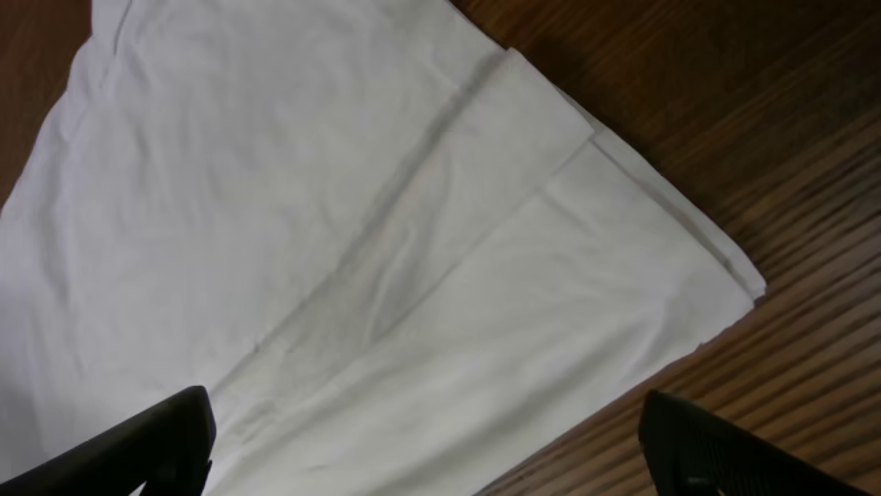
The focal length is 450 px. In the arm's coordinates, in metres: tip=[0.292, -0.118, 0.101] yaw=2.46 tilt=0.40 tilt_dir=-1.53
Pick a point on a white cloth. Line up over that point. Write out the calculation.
White cloth: pixel (332, 228)
Going straight down, the gripper lands at: (504, 294)
Error right in the picture ≈ -0.086 m
Error up in the picture ≈ 0.028 m
Picture right, in the arm's axes = (cos(yaw), sin(yaw)) = (cos(2.46), sin(2.46)) = (-0.777, 0.630)
Picture up, in the arm's axes = (-sin(yaw), cos(yaw)) = (-0.630, -0.777)
Move = error right * picture right + error up * picture up = -0.086 * (-0.777, 0.630) + 0.028 * (-0.630, -0.777) = (0.049, -0.076) m
Goal = tip + move = (0.292, -0.118) + (0.049, -0.076) = (0.341, -0.194) m
Length of the move = sqrt(0.049^2 + (-0.076)^2) = 0.090 m
Lined up to begin with (within 0.02 m)? 0.090 >= 0.02, so no
